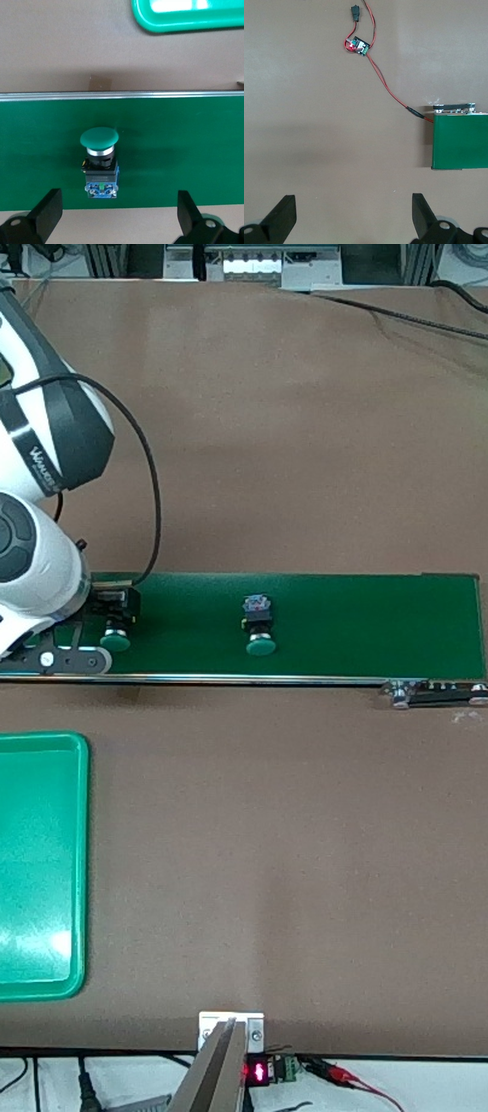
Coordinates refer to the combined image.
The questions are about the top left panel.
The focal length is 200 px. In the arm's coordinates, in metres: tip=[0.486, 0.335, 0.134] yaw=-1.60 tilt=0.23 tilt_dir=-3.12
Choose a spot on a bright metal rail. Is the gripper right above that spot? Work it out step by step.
Bright metal rail: at (123, 94)
Where the gripper would land: (123, 154)
Offset right in the image ≈ 0.002 m
Offset up in the image ≈ 0.070 m
Image right, in the arm's axes = (cos(yaw), sin(yaw)) = (cos(-1.60), sin(-1.60)) = (-0.029, -1.000)
Image up, in the arm's axes = (-sin(yaw), cos(yaw)) = (1.000, -0.029)
Move = offset right × image right + offset up × image up = 0.002 × (-0.029, -1.000) + 0.070 × (1.000, -0.029) = (0.070, -0.004) m
Target = tip + move = (0.486, 0.335) + (0.070, -0.004) = (0.556, 0.331) m
Length of the move = √(0.070² + (-0.004)²) = 0.070 m
Lined up (within 0.02 m)? 0.070 ≥ 0.02, so no
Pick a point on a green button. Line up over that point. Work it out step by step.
Green button: at (100, 138)
Where the gripper would land: (123, 154)
Offset right in the image ≈ -0.023 m
Offset up in the image ≈ 0.028 m
Image right, in the arm's axes = (cos(yaw), sin(yaw)) = (cos(-1.60), sin(-1.60)) = (-0.029, -1.000)
Image up, in the arm's axes = (-sin(yaw), cos(yaw)) = (1.000, -0.029)
Move = offset right × image right + offset up × image up = -0.023 × (-0.029, -1.000) + 0.028 × (1.000, -0.029) = (0.029, 0.022) m
Target = tip + move = (0.486, 0.335) + (0.029, 0.022) = (0.515, 0.357) m
Length of the move = √(0.029² + 0.022²) = 0.036 m
Already lined up (within 0.02 m)? 0.036 ≥ 0.02, so no
